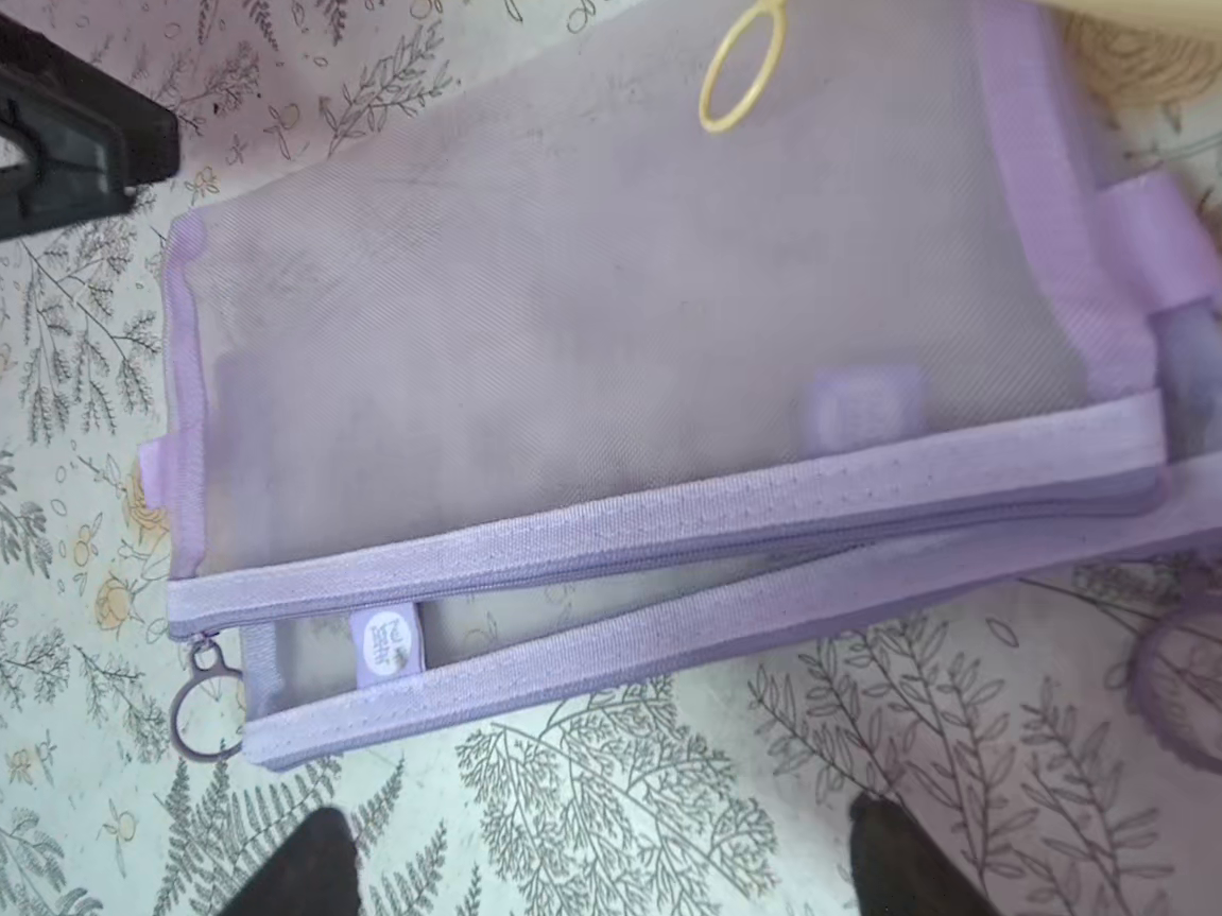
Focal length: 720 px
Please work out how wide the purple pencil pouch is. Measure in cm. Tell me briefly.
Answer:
About 14.7 cm across.
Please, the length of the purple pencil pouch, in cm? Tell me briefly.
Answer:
I'd guess 27.5 cm.
